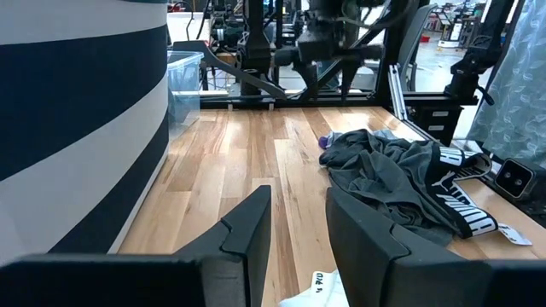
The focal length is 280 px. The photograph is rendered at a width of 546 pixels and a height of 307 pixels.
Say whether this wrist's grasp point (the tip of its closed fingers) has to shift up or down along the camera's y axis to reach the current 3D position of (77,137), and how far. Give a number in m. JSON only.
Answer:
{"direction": "up", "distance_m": 0.033}

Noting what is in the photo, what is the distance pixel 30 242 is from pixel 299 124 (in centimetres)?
56.3

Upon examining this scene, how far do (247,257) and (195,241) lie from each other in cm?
1.4

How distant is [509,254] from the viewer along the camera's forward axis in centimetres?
30.7

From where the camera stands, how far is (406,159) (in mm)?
436

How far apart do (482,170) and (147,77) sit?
52.5 cm

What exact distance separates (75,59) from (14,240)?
12.4 centimetres

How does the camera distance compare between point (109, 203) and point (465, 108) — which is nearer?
point (109, 203)

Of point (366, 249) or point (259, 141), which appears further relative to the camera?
point (259, 141)

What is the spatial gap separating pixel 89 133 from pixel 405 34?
787 mm

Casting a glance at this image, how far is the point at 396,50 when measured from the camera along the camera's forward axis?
74.4cm

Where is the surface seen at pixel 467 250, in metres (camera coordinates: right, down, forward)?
(0.218, 0.107, 0.311)

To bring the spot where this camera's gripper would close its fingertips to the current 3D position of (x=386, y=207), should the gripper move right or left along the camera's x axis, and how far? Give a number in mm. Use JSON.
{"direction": "right", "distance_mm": 130}

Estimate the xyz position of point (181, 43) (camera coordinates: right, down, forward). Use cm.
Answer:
(-23.4, -28.1, 68.5)

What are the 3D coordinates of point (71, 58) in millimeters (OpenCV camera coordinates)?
(-140, -67, 187)

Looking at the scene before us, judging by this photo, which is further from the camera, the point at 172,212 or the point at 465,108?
the point at 465,108

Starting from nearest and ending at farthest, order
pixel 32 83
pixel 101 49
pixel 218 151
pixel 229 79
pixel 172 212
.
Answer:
pixel 32 83 < pixel 101 49 < pixel 172 212 < pixel 218 151 < pixel 229 79

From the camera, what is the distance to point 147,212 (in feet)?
1.18

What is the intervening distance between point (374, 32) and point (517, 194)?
512 millimetres

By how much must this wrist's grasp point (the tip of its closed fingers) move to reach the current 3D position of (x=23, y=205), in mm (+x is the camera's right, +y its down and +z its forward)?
(-167, 11, 61)

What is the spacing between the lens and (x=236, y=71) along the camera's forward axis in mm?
682

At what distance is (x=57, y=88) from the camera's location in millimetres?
180

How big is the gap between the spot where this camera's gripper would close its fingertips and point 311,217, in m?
0.26

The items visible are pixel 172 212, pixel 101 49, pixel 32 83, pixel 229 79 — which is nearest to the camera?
pixel 32 83

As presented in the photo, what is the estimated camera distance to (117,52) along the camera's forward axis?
0.24 meters

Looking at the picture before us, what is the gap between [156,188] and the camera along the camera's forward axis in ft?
1.35

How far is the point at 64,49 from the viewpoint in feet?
0.59
